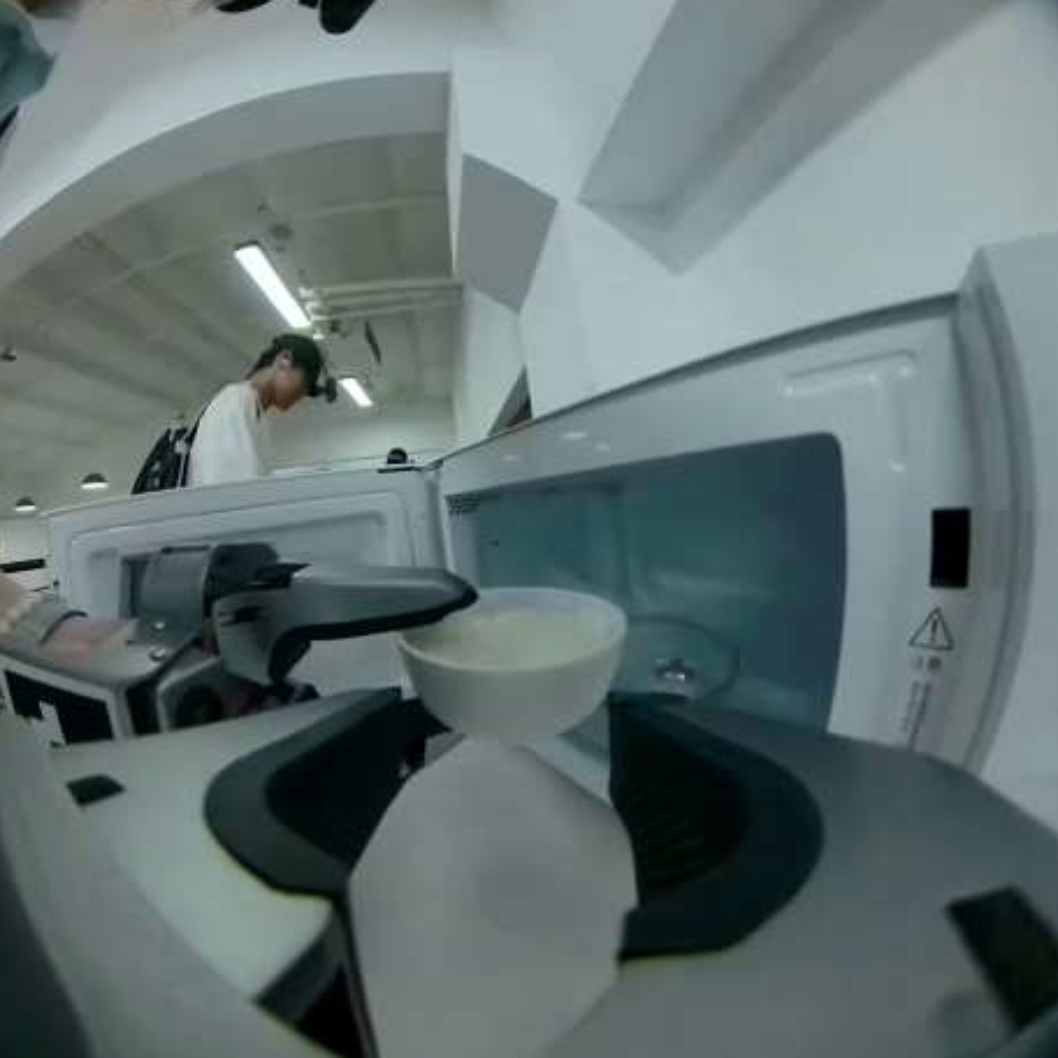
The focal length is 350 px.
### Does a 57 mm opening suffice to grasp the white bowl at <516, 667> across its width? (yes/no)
no

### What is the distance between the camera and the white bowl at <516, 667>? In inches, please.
4.1 in.

